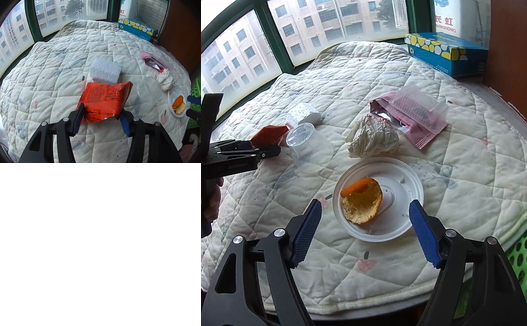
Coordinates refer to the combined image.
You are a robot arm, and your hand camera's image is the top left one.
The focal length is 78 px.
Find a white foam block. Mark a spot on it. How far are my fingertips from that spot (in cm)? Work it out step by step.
Where the fingertips would meet: at (100, 105), depth ≈ 13.1 cm
White foam block: at (105, 71), depth ≈ 15.0 cm
Ahead = object depth − fingertip depth = 15.0 − 13.1 = 1.9 cm
Right of the fingertips ≈ 1.0 cm
Down from the fingertips ≈ -6.2 cm
Total distance = √(ahead² + right² + down²) = √(1.9² + 1.0² + (-6.2)²) = 6.6 cm
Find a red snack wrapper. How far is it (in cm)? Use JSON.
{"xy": [106, 99], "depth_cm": 9.8}
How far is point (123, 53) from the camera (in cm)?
22.7
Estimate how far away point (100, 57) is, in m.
0.210
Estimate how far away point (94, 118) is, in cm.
9.8
